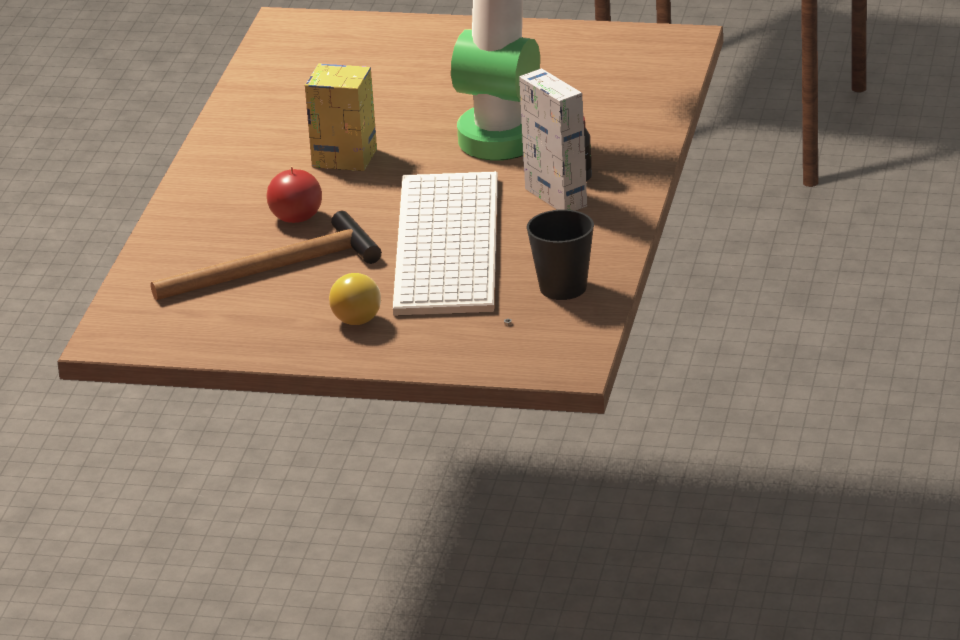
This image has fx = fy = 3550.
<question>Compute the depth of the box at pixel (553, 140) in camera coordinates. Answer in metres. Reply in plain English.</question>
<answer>I'd estimate 4.74 m.</answer>
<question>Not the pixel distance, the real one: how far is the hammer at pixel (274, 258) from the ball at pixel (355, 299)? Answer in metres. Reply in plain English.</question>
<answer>Around 0.20 m.</answer>
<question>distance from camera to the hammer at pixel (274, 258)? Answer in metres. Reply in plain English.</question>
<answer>4.68 m from the camera.</answer>
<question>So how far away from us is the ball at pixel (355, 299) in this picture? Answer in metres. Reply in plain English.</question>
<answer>Estimated at 4.51 m.</answer>
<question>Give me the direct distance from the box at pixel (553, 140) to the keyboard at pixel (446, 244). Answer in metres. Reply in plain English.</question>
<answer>It's about 0.20 m.</answer>
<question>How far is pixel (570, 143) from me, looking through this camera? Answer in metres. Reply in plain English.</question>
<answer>I'd say 4.73 m.</answer>
